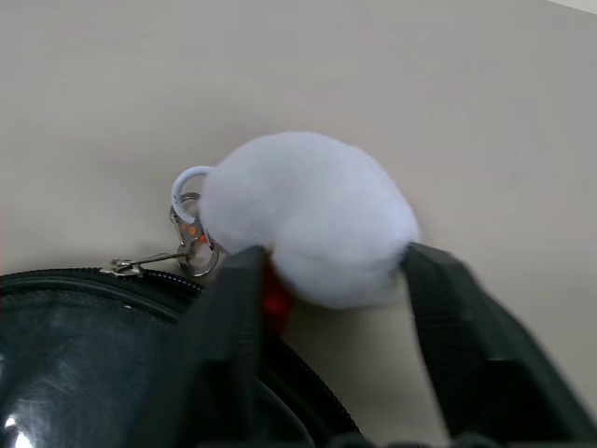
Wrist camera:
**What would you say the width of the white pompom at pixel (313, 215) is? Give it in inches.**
Side to side, the width of the white pompom at pixel (313, 215) is about 2.3in.

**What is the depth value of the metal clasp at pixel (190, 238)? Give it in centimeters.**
Measured from the camera, the metal clasp at pixel (190, 238) is 12.5cm away.

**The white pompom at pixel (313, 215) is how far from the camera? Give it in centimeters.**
The range from the camera to the white pompom at pixel (313, 215) is 9.5cm.

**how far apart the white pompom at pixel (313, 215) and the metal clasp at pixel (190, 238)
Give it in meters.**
The 3D distance between the white pompom at pixel (313, 215) and the metal clasp at pixel (190, 238) comes to 0.051m.

